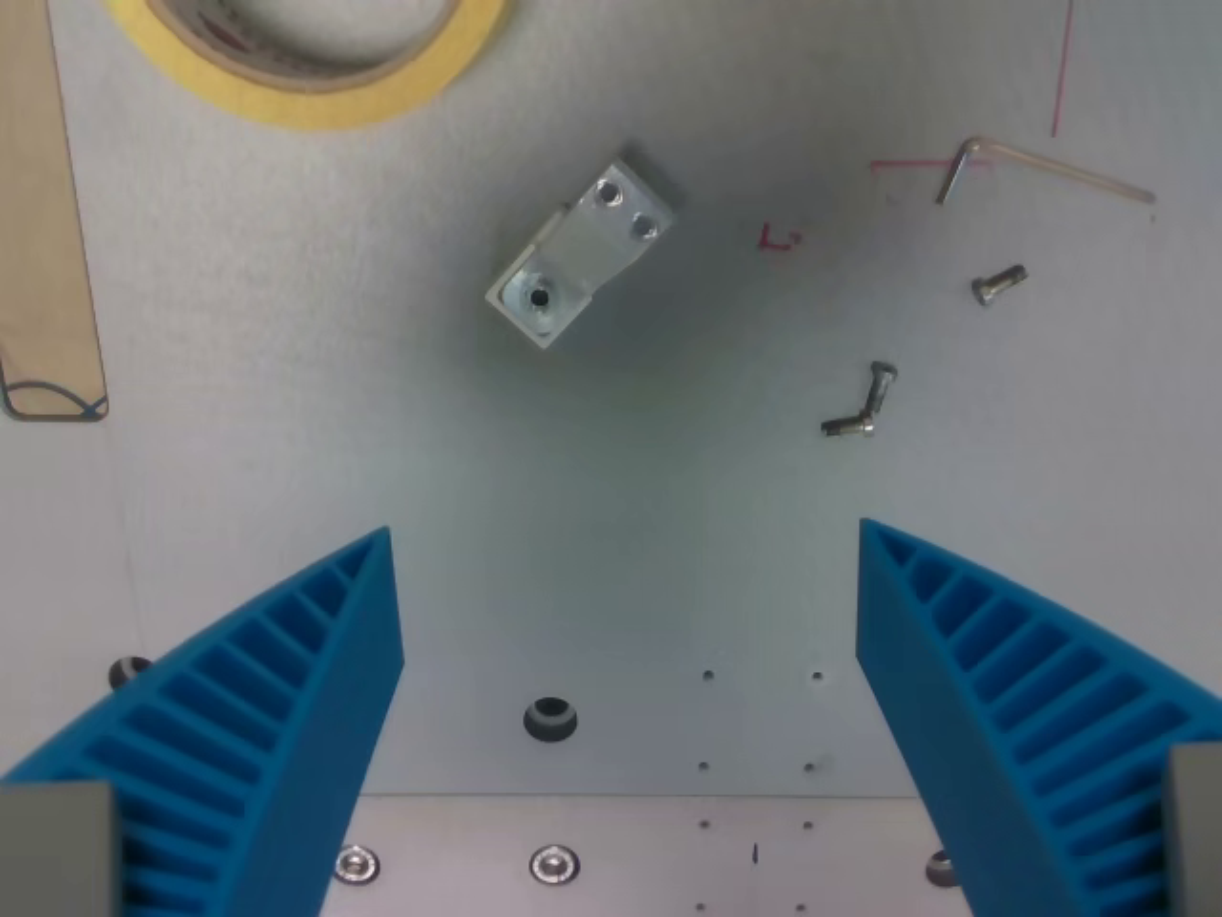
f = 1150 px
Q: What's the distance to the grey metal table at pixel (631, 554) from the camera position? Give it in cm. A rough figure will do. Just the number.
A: 30
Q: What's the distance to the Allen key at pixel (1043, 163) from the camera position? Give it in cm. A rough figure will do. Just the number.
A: 26
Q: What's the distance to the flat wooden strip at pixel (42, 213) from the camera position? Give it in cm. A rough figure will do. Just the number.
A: 26
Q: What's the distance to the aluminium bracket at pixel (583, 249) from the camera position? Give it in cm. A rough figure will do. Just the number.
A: 25
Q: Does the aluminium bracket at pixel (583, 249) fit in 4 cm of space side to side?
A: yes
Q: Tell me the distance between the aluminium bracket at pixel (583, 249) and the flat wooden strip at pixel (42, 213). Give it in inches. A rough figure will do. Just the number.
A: 5
